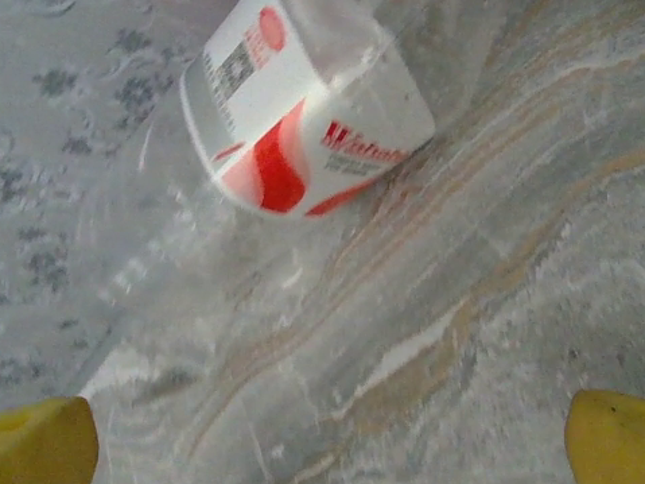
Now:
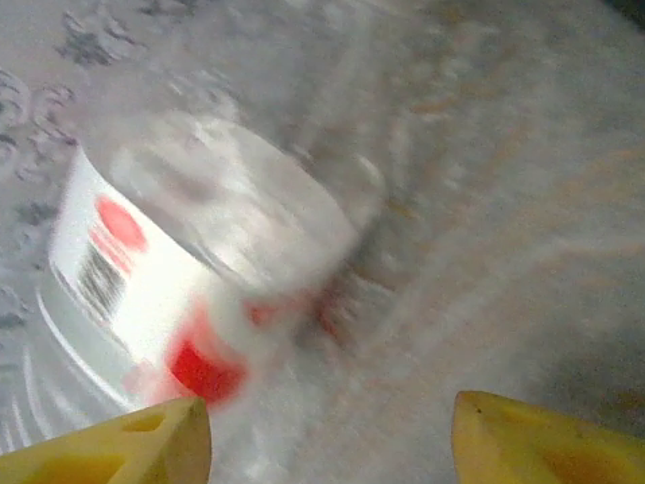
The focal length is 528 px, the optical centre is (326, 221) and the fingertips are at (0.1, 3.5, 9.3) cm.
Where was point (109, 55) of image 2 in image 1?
out of view
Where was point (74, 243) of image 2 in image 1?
[231, 36]
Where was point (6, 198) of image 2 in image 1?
[114, 19]
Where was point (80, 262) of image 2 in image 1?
[228, 52]
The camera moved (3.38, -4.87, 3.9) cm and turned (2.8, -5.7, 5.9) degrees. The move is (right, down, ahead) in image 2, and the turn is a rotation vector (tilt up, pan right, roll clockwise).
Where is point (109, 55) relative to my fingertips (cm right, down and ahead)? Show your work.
In image 1: out of view, so can't triangulate
Estimated depth ≈ 14.2 cm
Right of the camera = (x - centre x) × depth / focal length = (109 - 326) × 14.2 / 528 = -5.8 cm
Down from the camera = (y - centre y) × depth / focal length = (55 - 221) × 14.2 / 528 = -4.5 cm
From the fingertips = (right, down, depth) - fingertips = (-5.8, -4.5, 14.2) - (0.1, 3.5, 9.3) = (-5.9, -8.0, 4.9) cm
Is that point where the fingertips would close? no
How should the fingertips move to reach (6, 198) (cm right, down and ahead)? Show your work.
In image 1: (114, 19)
Lens distortion: small
Corrected for the turn = (114, 19) rotated by (-2.8, 5.7, -5.9) degrees = (159, 73)
Shift in x = 159 - 6 = 153 px
Pixels from centre = 159 - 326 = -167 px
Depth = (focal length × move right - pixels from centre × move ahead) / shift = (528 × 3.38 - (-167) × 3.9) / 153 = (1784.64 - (-651.3)) / 153 = 2435.94 / 153 = 15.9 cm
Right of the camera ≈ -9.8 cm
Down from the camera ≈ -0.7 cm
From the fingertips = (right, down, depth) - fingertips = (-9.8, -0.7, 15.9) - (0.1, 3.5, 9.3) = (-9.9, -4.2, 6.6) cm
Is that point where the fingertips would close? no
